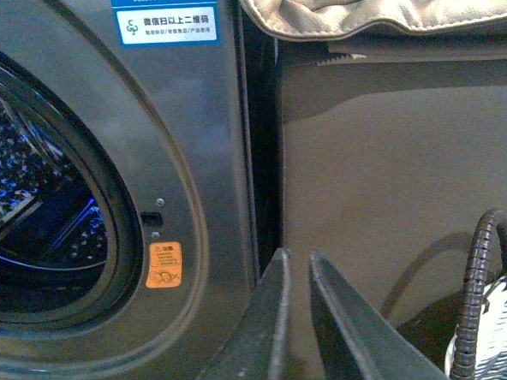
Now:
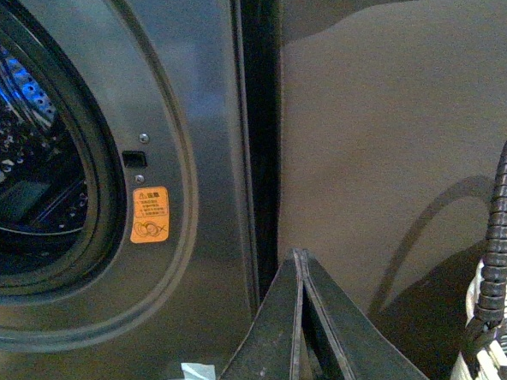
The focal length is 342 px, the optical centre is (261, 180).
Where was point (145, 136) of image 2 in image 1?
[161, 200]
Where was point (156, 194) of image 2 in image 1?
[170, 248]
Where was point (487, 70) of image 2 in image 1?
[467, 148]
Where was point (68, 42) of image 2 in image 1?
[95, 126]
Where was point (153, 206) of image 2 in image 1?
[167, 258]
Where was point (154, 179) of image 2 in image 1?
[169, 235]
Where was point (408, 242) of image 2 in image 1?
[399, 287]
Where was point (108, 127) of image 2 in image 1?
[128, 192]
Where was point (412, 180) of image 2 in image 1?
[402, 235]
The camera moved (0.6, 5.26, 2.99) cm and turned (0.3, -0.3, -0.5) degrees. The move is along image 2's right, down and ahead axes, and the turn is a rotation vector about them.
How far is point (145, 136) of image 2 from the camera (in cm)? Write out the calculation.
Match in image 1: (161, 200)
Lens distortion: small
Corrected for the turn = (161, 200) rotated by (-0.3, 0.3, 0.5) degrees = (163, 201)
Disparity in y = 201 − 136 = 65 px
Pixels from centre = 201 − 180 = 21 px
Depth = (focal length × move down − pixels from centre × move ahead) / disparity = (342 × 5.26 − 21 × 2.99) / 65 = (1798.92 − 62.79) / 65 = 1736.13 / 65 = 26.7 cm
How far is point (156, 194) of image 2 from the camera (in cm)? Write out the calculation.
Match in image 1: (170, 248)
Lens distortion: small
Corrected for the turn = (170, 248) rotated by (-0.3, 0.3, 0.5) degrees = (171, 249)
Disparity in y = 249 − 194 = 55 px
Pixels from centre = 249 − 180 = 69 px
Depth = (focal length × move down − pixels from centre × move ahead) / disparity = (342 × 5.26 − 69 × 2.99) / 55 = (1798.92 − 206.31) / 55 = 1592.61 / 55 = 29.0 cm
